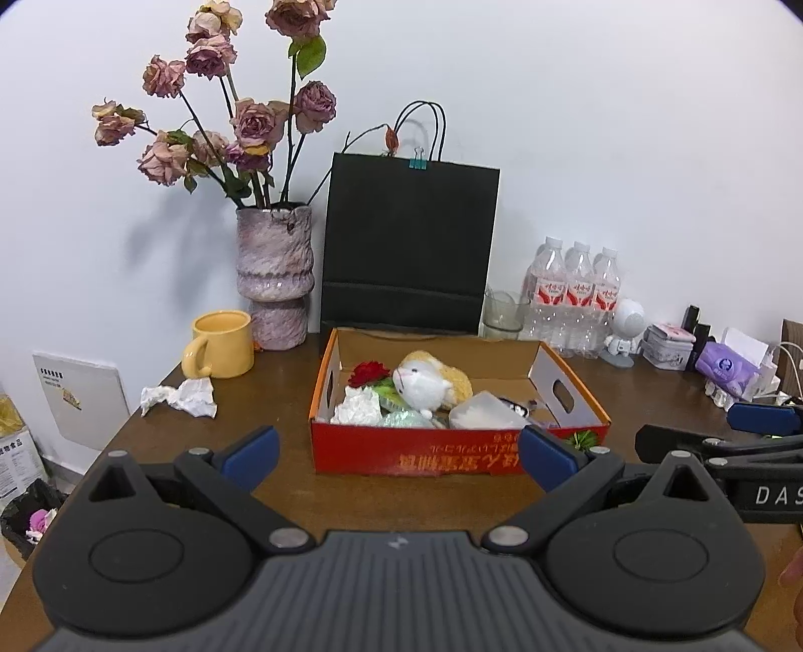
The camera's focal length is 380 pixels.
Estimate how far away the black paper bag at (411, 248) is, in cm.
56.9
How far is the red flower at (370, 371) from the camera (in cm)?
49.0
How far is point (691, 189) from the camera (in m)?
0.593
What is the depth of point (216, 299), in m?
0.693
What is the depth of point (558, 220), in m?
0.639
